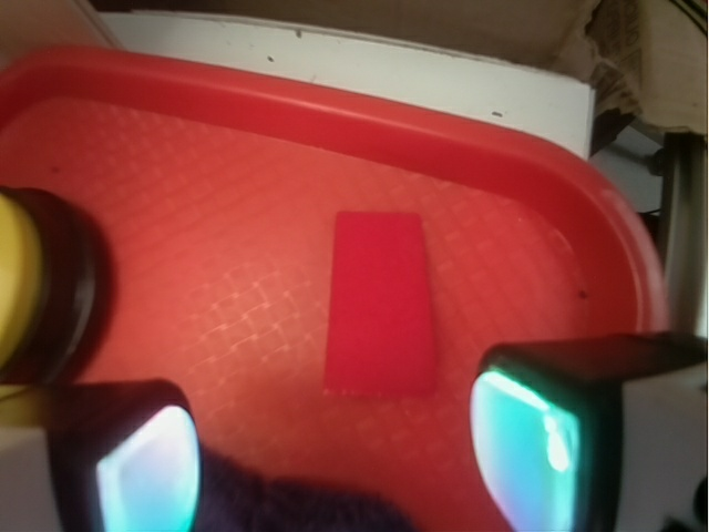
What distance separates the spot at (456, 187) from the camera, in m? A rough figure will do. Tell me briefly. The spot at (456, 187) sits about 0.13 m away.
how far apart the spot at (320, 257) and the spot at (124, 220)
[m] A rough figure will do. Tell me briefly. Around 0.08 m.
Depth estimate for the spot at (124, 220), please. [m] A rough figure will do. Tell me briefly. 0.14 m.
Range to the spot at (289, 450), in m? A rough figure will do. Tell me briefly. 0.12 m.
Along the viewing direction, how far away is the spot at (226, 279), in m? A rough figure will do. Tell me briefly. Depth: 0.13 m.
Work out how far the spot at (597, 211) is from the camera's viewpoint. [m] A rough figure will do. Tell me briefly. 0.11 m, roughly.
